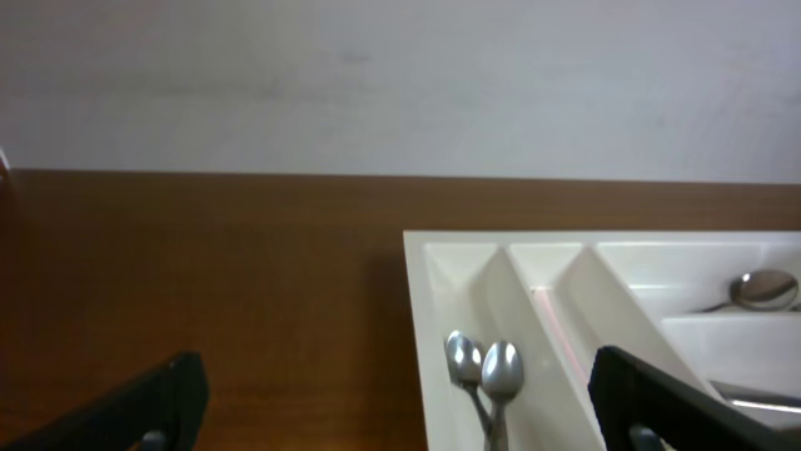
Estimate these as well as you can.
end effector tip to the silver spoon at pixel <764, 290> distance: 44.2 cm.
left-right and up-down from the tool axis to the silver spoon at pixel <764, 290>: Right 33.9 cm, then down 14.7 cm.
